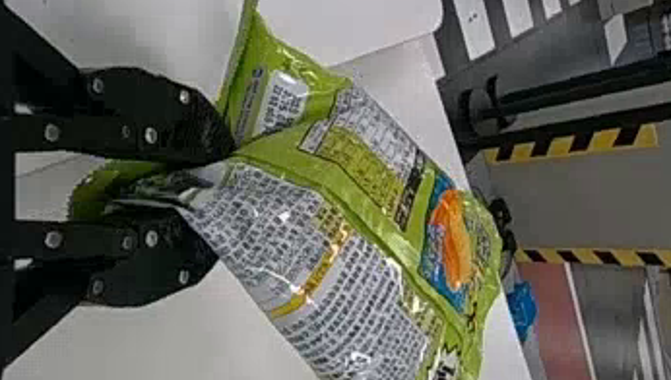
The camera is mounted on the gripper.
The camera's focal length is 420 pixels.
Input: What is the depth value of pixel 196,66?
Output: 0.27 m.
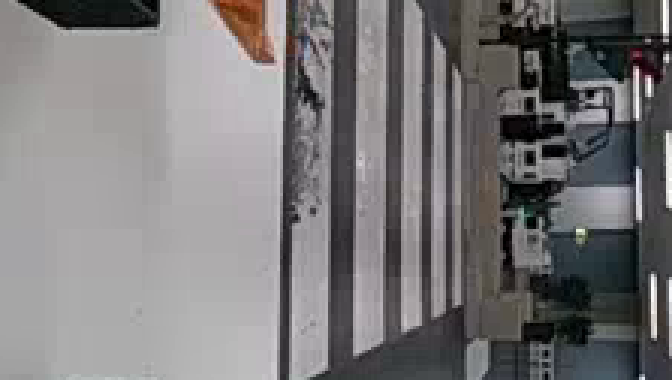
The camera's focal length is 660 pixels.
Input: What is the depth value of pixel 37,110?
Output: 0.36 m.
